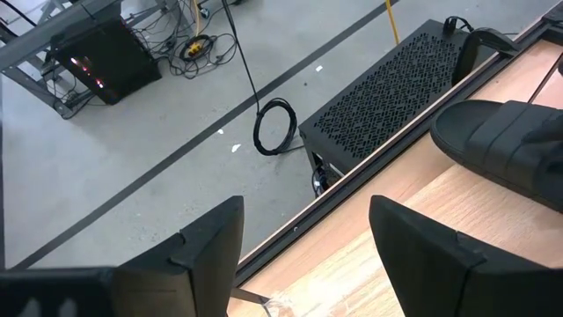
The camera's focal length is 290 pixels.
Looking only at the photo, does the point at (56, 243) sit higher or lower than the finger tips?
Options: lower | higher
lower
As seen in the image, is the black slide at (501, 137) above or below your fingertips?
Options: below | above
above
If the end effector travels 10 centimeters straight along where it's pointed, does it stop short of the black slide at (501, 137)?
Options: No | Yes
Yes
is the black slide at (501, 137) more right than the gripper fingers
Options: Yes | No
Yes
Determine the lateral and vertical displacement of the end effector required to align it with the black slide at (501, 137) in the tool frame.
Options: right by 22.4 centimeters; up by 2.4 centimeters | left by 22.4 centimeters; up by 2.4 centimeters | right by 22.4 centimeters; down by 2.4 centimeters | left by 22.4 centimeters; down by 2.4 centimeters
right by 22.4 centimeters; down by 2.4 centimeters
